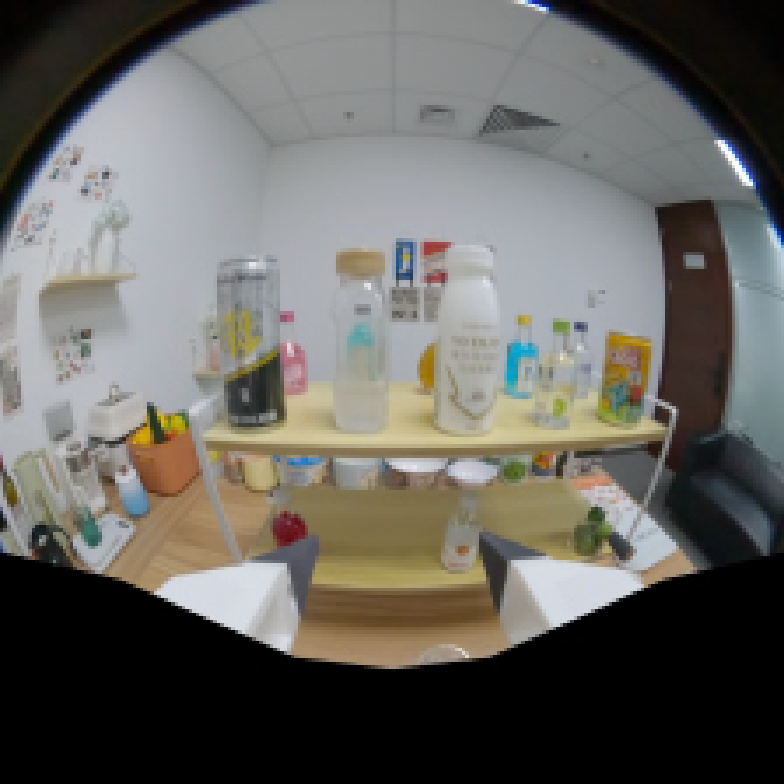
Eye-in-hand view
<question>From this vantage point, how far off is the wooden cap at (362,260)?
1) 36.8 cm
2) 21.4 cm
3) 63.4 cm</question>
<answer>2) 21.4 cm</answer>
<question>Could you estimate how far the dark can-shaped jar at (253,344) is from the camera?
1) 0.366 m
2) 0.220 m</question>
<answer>2) 0.220 m</answer>
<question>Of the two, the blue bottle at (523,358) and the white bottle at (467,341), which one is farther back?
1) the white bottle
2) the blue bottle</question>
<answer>2) the blue bottle</answer>
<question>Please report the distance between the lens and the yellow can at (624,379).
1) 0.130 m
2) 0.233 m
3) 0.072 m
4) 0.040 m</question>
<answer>2) 0.233 m</answer>
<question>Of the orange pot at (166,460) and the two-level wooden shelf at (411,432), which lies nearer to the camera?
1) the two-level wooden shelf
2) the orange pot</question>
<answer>1) the two-level wooden shelf</answer>
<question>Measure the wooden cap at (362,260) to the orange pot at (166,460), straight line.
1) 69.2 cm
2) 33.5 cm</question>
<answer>1) 69.2 cm</answer>
